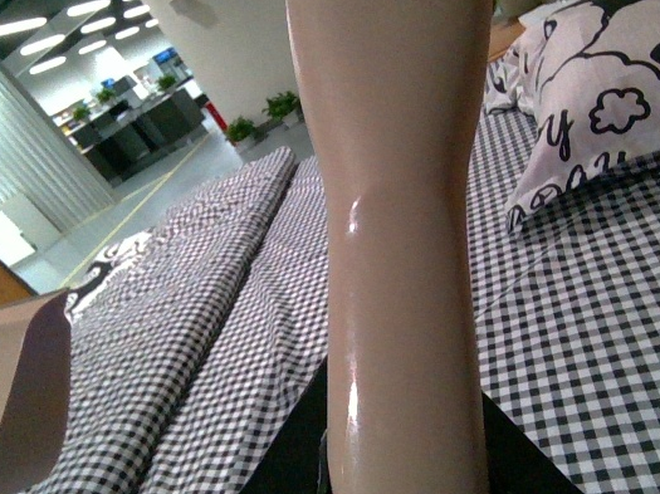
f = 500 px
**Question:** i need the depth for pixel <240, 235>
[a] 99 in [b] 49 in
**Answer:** b

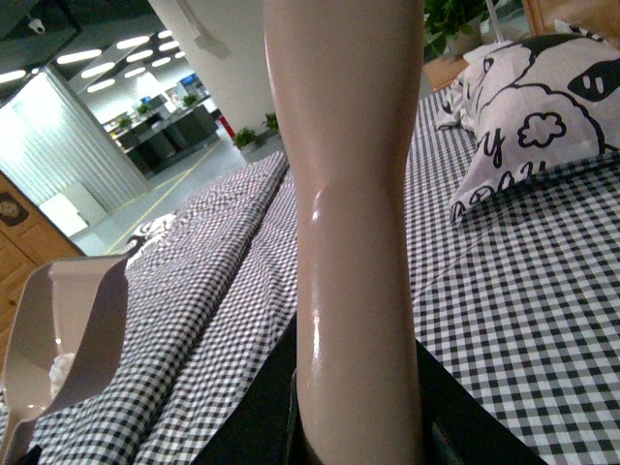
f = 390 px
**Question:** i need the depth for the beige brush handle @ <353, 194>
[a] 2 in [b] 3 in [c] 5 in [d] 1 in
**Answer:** b

